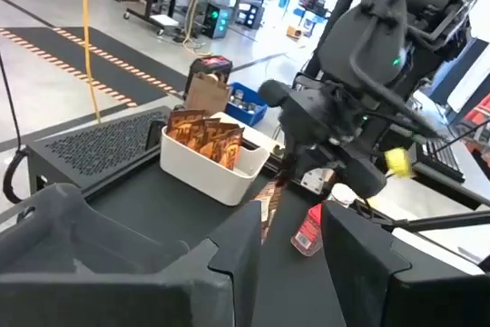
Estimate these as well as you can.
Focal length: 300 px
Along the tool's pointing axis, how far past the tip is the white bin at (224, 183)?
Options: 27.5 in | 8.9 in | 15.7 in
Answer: 15.7 in
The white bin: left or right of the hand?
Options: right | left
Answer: left
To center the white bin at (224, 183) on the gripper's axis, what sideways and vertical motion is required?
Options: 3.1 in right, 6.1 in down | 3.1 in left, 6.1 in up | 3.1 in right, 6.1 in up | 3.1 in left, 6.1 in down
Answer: 3.1 in left, 6.1 in down
